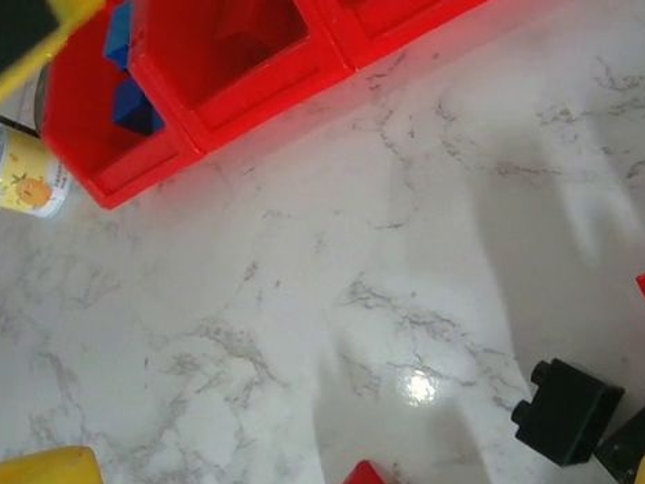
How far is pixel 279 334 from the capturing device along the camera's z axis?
12.33 inches

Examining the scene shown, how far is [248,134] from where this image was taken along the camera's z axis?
38.0cm

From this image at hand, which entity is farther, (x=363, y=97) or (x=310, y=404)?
(x=363, y=97)

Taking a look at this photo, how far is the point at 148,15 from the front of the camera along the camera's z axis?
13.35 inches

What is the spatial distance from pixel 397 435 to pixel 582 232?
4.81 inches

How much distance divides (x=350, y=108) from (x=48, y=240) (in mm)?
374

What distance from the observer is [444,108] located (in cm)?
27.6

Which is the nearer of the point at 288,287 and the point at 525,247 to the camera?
the point at 525,247

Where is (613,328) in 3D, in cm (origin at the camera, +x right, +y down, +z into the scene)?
(11.1, 3.3, 19.7)

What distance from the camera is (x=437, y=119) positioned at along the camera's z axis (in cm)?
27.8

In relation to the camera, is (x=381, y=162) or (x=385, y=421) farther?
(x=381, y=162)

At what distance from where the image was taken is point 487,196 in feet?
0.81

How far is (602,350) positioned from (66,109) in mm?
394

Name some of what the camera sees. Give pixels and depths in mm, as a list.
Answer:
- small cup [14, 168]: 513 mm

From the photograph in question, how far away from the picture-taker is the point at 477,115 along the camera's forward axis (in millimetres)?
263

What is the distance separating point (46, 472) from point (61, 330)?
1.478ft

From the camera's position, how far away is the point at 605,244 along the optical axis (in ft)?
0.68

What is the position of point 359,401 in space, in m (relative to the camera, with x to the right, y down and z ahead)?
(0.018, 0.079, 0.265)
